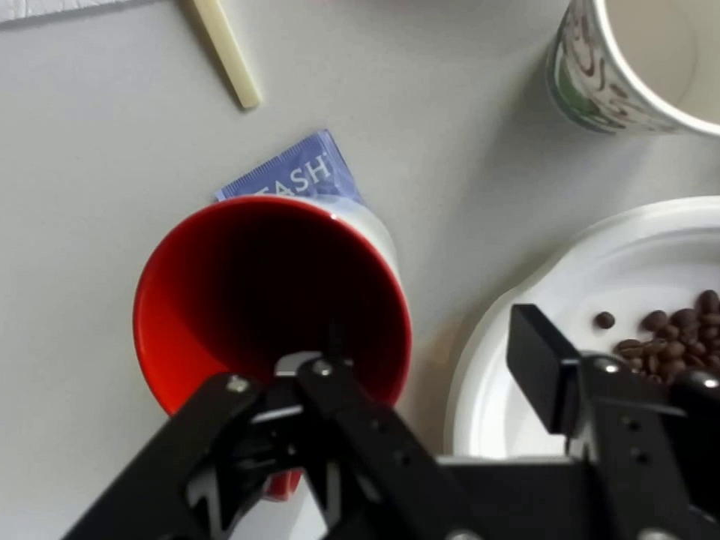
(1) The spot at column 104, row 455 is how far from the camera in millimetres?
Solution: The camera's distance to the spot at column 104, row 455 comes out to 299 millimeters.
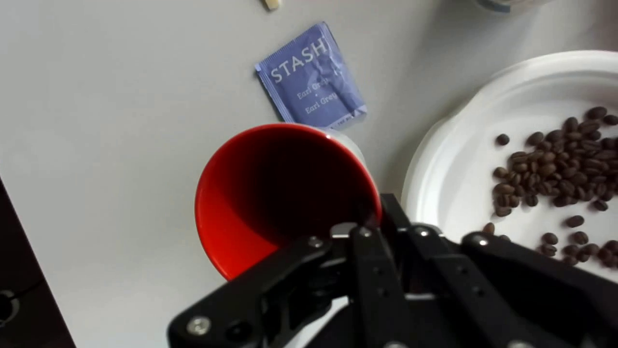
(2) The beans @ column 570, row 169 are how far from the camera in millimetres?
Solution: The camera's distance to the beans @ column 570, row 169 comes out to 250 millimeters.
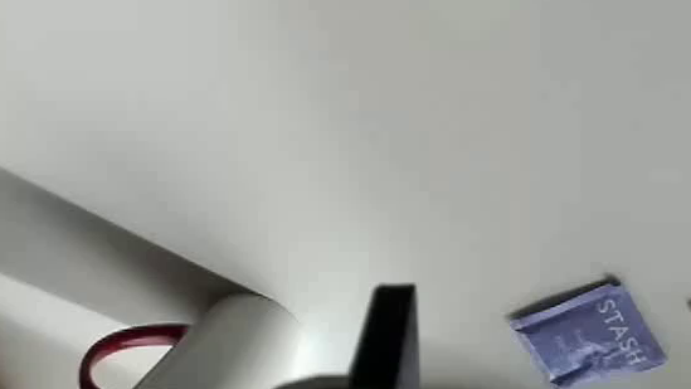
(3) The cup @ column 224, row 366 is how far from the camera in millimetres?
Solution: The camera's distance to the cup @ column 224, row 366 comes out to 553 millimeters.
